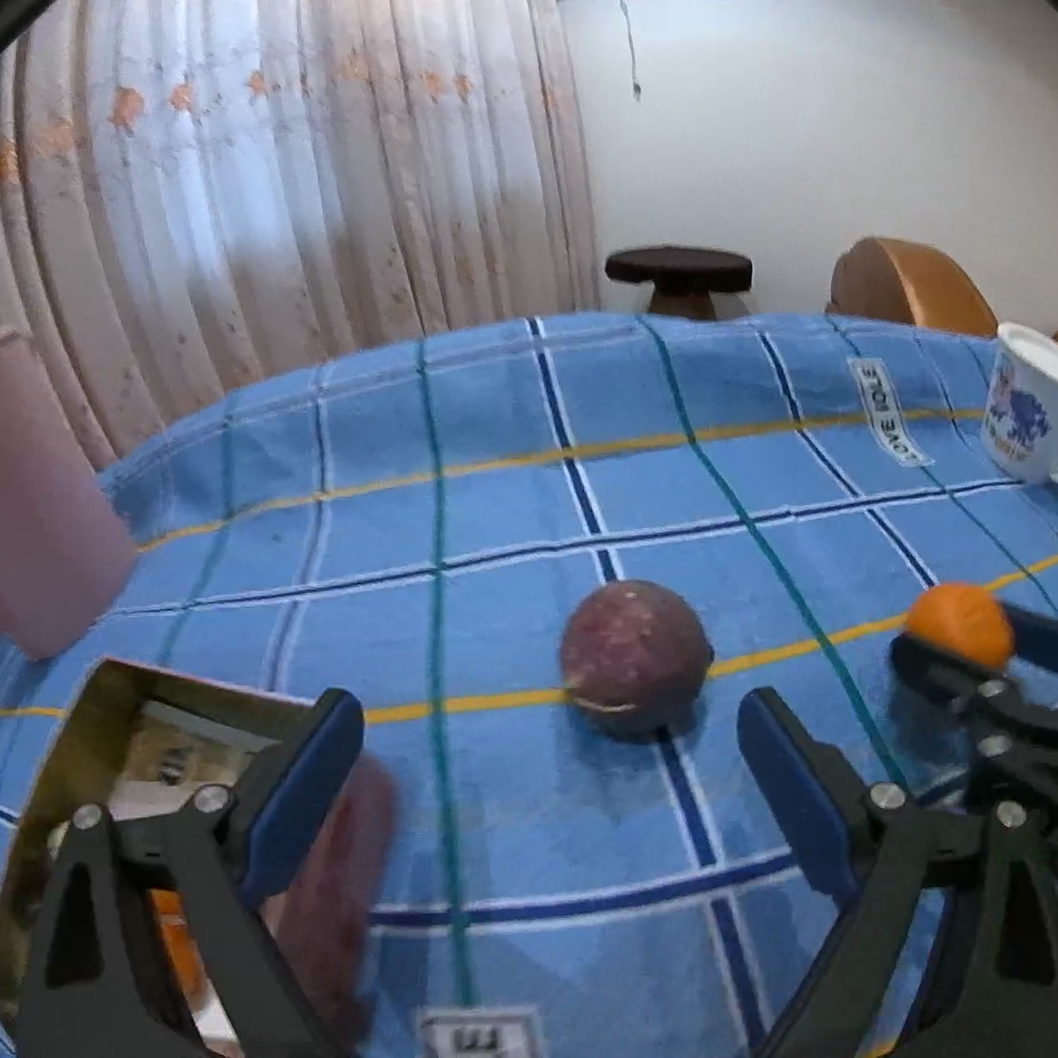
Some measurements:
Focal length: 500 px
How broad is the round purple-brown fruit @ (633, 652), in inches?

2 inches

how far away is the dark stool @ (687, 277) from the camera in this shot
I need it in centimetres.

165 centimetres

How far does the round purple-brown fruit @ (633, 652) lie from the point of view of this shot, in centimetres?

14 centimetres

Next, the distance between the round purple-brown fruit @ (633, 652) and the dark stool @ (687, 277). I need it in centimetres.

193 centimetres

